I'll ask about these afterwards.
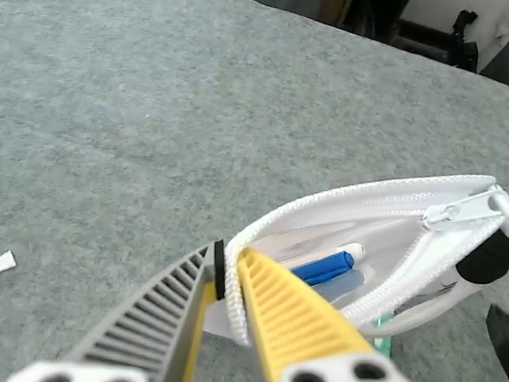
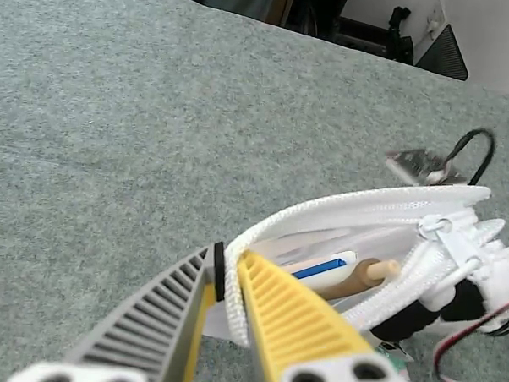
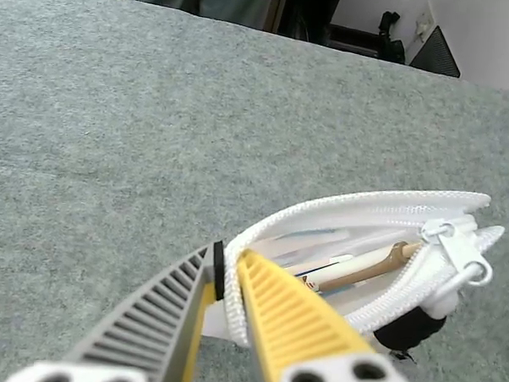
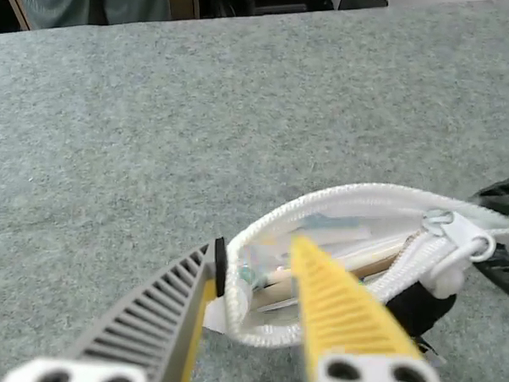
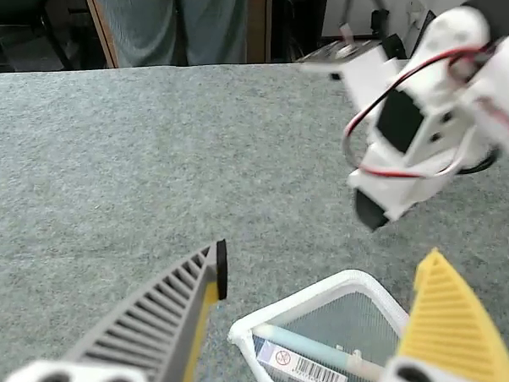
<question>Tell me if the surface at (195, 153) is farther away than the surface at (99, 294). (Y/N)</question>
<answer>Y</answer>
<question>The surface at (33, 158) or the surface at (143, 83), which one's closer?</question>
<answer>the surface at (33, 158)</answer>
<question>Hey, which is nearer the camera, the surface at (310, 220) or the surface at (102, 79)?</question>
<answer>the surface at (310, 220)</answer>
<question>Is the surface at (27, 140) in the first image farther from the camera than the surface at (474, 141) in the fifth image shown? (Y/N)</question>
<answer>Y</answer>
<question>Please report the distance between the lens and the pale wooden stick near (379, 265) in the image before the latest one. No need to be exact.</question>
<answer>approximately 6 inches</answer>
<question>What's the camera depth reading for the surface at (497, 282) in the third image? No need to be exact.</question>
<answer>approximately 15 inches</answer>
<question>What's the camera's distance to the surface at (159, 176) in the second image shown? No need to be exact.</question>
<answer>approximately 14 inches</answer>
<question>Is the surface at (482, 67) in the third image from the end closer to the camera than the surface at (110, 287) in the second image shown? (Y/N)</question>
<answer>N</answer>
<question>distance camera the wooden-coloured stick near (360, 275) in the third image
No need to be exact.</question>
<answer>approximately 7 inches</answer>
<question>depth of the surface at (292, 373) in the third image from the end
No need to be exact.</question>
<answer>approximately 3 inches</answer>
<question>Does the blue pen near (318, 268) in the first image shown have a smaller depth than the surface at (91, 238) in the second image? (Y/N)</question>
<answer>Y</answer>
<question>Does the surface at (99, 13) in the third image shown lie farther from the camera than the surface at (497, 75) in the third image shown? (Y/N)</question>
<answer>N</answer>
